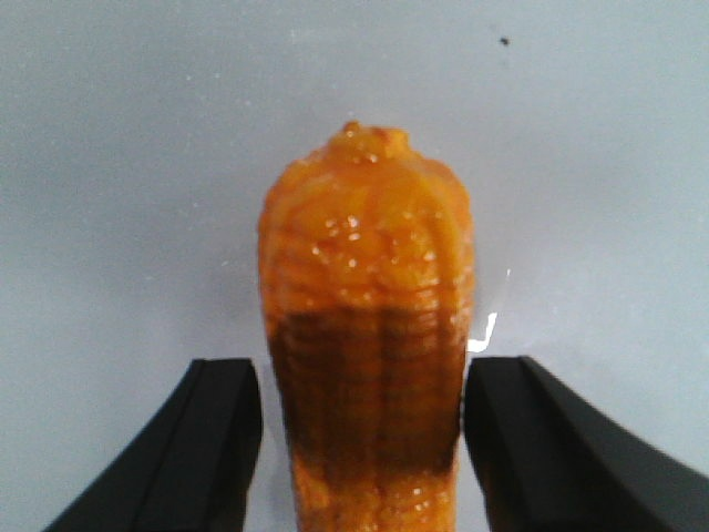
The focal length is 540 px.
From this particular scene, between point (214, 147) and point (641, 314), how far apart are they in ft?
0.37

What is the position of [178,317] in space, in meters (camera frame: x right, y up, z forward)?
(-0.045, -0.017, 0.143)

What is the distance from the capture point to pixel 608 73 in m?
0.12

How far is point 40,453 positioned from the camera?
158mm

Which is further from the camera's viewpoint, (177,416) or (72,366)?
(72,366)

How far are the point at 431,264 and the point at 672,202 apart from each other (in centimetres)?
7.5

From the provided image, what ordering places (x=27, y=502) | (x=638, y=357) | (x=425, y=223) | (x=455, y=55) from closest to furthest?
(x=425, y=223) → (x=455, y=55) → (x=638, y=357) → (x=27, y=502)

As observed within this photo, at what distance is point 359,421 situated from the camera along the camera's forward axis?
0.321 feet

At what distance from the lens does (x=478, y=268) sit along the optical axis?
137 millimetres

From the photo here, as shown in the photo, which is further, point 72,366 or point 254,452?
point 72,366

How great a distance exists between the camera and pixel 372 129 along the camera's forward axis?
102 millimetres

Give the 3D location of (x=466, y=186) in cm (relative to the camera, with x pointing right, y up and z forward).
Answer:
(2.8, 1.6, 13.0)

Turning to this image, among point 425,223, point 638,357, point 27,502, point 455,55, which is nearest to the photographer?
point 425,223

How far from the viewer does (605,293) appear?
138 mm

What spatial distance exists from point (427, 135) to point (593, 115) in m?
0.04

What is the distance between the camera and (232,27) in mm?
121

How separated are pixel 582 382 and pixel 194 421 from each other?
0.340ft

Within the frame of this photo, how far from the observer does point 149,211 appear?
0.13 meters

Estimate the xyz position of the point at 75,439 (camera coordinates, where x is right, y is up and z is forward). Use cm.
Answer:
(-7.8, -5.3, 15.6)

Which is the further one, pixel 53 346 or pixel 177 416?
pixel 53 346

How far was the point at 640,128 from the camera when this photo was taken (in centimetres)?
12.5

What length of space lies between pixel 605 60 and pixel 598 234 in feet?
0.13

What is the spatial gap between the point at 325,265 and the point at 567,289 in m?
0.08
